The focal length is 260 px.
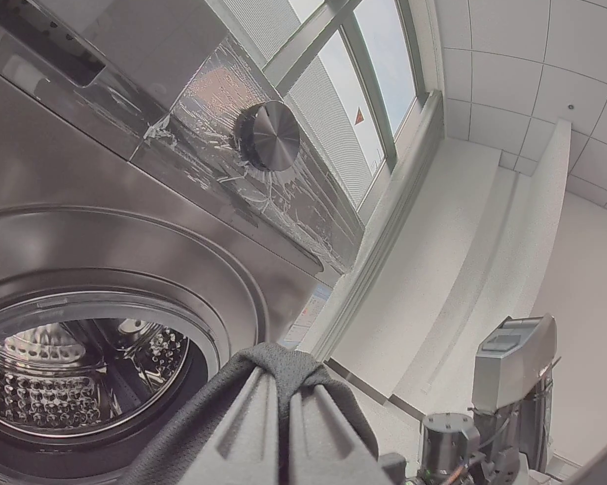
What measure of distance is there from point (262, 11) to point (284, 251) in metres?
1.170

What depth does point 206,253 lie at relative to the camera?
21.5 cm

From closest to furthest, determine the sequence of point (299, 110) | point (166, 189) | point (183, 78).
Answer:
point (183, 78), point (166, 189), point (299, 110)

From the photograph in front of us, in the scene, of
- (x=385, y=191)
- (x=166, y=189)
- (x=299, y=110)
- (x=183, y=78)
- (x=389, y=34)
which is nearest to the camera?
(x=183, y=78)

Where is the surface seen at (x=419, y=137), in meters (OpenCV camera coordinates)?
(1.056, -0.928, 2.107)

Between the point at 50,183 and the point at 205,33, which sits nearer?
the point at 50,183

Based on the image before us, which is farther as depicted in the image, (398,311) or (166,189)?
(398,311)

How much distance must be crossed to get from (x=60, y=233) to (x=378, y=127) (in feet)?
7.024

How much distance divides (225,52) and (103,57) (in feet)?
0.284

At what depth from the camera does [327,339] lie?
2.100 m

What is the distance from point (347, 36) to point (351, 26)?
2.42 inches

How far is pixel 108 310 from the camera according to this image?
0.529 ft

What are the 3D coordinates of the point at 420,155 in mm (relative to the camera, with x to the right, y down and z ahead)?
(1099, -794, 2205)

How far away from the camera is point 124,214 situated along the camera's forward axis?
0.146m

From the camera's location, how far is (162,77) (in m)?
0.121

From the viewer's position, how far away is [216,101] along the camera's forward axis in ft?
0.514

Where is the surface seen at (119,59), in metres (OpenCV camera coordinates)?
(-0.098, -0.099, 0.097)

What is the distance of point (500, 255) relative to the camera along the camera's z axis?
2255 millimetres

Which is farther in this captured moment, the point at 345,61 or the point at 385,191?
the point at 385,191

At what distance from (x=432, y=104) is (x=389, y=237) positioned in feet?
4.462

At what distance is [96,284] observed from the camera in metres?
0.152

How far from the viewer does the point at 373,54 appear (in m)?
1.444

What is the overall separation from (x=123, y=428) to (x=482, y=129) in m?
3.258
